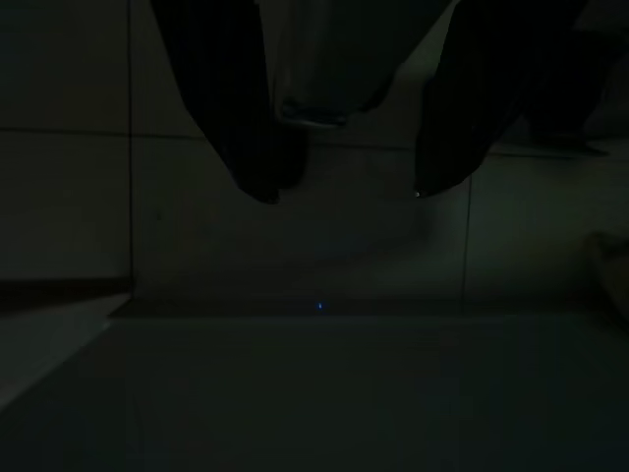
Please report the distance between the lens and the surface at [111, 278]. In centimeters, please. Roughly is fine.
About 61 cm.

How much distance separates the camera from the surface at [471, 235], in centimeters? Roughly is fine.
Maybe 71 cm.

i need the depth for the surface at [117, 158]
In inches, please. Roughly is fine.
Maybe 24 in.

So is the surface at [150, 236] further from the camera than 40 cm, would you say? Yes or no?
yes

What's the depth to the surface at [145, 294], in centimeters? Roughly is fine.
That's 65 cm.

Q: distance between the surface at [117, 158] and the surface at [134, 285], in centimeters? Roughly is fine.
About 21 cm.

